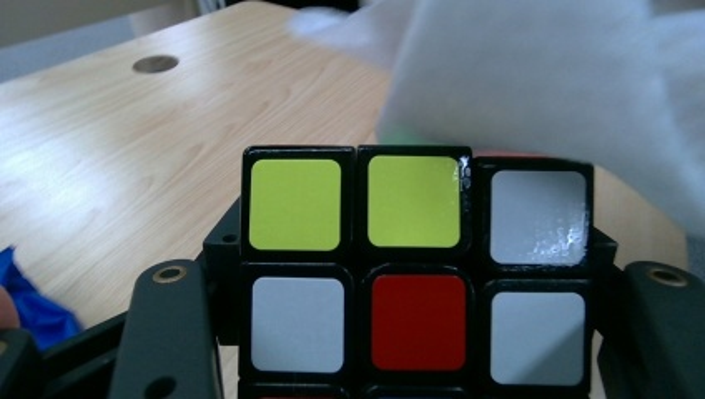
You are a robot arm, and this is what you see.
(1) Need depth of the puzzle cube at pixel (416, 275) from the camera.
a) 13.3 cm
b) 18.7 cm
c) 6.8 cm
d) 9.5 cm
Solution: c)
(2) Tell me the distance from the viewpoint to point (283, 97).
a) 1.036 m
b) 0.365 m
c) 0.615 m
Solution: b)
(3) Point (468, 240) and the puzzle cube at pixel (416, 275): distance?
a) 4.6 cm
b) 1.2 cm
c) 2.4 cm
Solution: b)
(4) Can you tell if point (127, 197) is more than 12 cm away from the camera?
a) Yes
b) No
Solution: a)
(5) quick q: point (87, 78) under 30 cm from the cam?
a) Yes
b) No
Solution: b)
